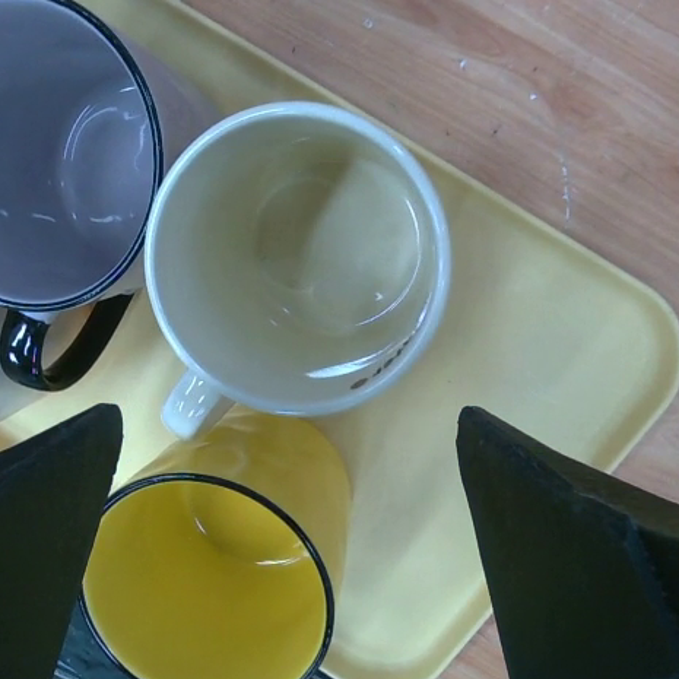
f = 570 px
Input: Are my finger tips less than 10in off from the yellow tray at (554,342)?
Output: yes
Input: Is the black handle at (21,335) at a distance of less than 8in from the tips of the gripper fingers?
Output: yes
